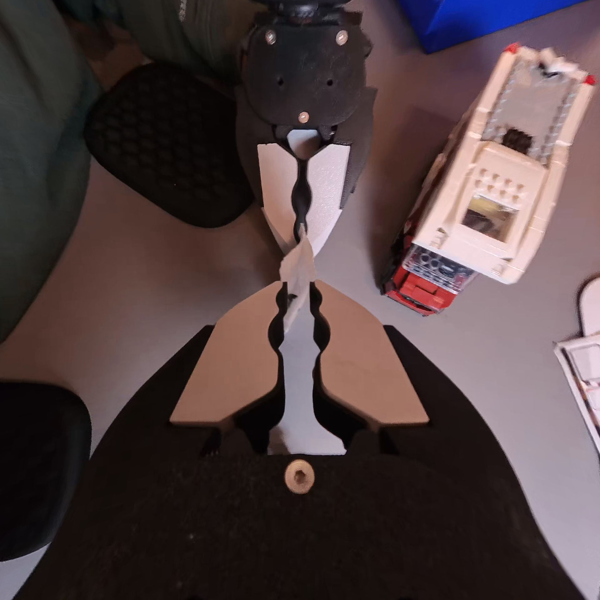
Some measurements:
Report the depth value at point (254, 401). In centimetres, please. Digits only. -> 6.8
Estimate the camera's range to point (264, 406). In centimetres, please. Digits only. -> 6.8
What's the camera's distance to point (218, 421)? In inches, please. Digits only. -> 2.5
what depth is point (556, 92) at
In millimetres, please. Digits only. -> 171
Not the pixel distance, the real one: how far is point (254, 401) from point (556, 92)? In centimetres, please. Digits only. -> 27.2
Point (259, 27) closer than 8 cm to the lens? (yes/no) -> no
